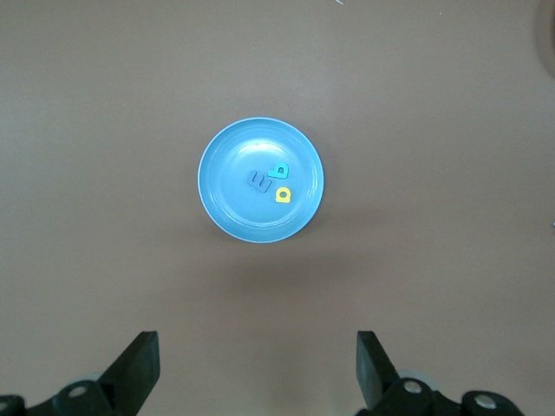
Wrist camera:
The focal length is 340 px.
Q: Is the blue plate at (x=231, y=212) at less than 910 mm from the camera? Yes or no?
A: yes
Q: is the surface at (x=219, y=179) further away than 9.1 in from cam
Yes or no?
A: yes
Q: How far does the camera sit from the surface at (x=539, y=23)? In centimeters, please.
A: 50.1 cm.
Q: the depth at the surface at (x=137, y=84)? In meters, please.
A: 0.523 m or so.
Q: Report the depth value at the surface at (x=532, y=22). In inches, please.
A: That's 19.7 in.
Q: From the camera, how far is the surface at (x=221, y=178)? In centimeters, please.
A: Roughly 54.0 cm from the viewpoint.
